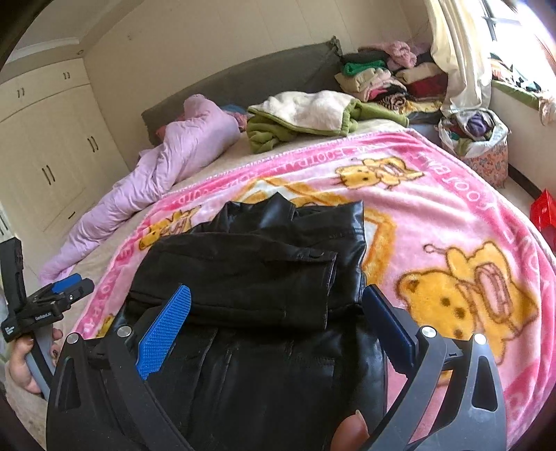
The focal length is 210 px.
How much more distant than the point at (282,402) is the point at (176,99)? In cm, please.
159.4
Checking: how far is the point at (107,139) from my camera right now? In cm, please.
201.7
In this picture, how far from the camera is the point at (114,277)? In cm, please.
45.3
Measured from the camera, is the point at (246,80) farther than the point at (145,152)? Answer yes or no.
yes
